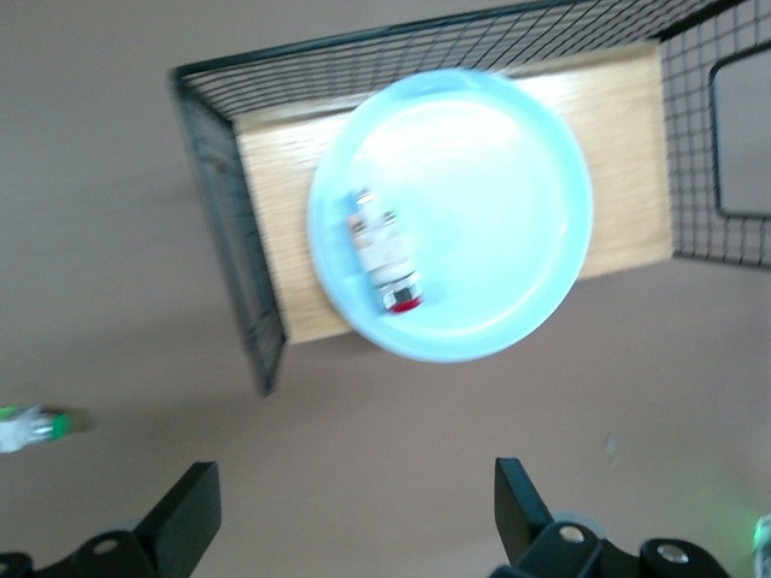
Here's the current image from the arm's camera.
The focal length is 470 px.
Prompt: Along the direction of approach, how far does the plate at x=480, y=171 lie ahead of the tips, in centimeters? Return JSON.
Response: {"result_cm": 15.8}

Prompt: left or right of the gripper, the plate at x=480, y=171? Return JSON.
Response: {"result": "right"}

